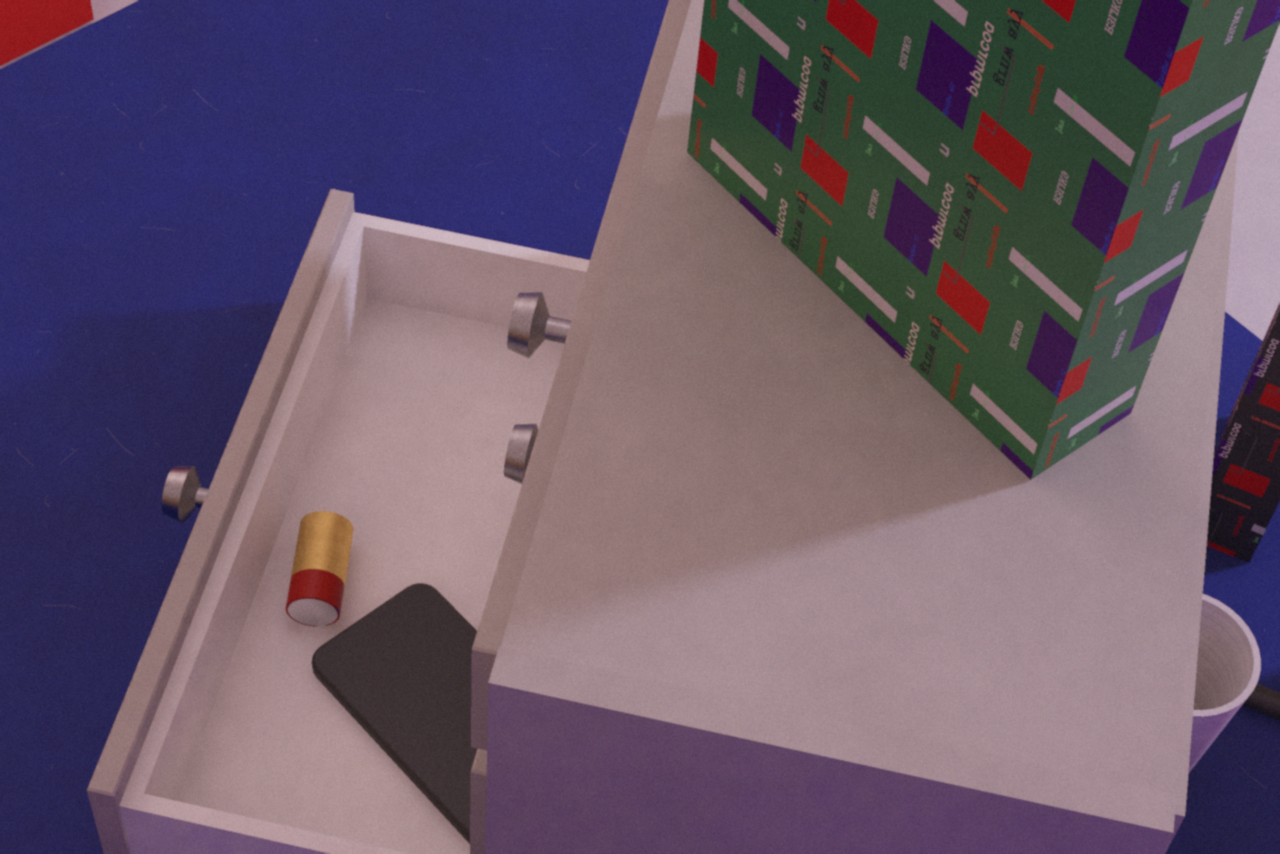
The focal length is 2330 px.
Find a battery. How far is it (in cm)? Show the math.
Location: (319, 569)
Endpoints: (310, 625), (328, 512)
Span in the image = √((328 - 310)² + (625 - 512)²) = 114 px
Physical span ≈ 5.5 cm
Depth = focal length · physical span / span in the image = 2330 · 5.5 / 114 = 112.4 cm
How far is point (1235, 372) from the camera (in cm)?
126.8
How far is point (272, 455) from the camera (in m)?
1.10
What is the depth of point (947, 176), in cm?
80.9
